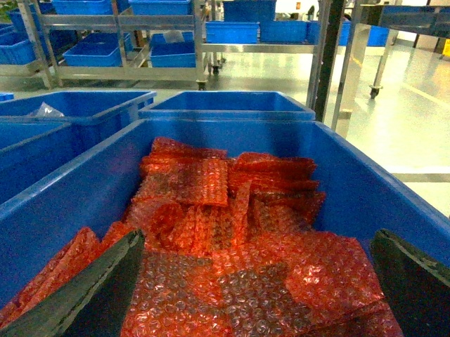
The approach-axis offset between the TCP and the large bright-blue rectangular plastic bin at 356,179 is 21 cm.
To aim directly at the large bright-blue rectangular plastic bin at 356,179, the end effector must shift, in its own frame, down.
